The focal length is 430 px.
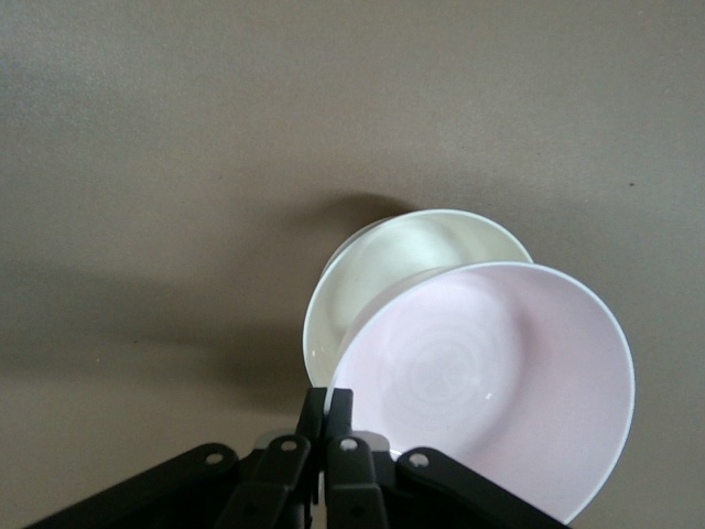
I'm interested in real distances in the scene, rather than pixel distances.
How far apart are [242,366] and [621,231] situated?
0.784 ft

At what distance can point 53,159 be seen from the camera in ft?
0.61

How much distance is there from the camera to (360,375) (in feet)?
0.59

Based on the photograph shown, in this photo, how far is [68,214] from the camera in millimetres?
195

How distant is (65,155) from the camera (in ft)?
0.62

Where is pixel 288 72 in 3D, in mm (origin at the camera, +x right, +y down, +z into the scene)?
(-31, -91, 197)

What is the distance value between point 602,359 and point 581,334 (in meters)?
0.01

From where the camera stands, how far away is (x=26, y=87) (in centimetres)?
17.8

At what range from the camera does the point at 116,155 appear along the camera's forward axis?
7.56 inches

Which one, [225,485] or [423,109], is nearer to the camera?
[225,485]

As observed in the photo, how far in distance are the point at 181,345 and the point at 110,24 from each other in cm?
15.0

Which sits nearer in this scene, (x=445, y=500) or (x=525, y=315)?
(x=445, y=500)

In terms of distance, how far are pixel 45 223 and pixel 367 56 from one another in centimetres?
16.8

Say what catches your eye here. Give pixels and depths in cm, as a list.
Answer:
- white bowl [387, 266]: 21.1 cm
- pink bowl [496, 386]: 18.9 cm

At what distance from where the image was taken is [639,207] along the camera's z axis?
0.26m

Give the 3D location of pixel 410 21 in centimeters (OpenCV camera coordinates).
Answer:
(2.6, -11.8, 20.1)

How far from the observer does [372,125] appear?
211 millimetres

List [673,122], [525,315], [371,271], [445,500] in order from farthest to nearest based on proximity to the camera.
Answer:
[673,122] → [371,271] → [525,315] → [445,500]
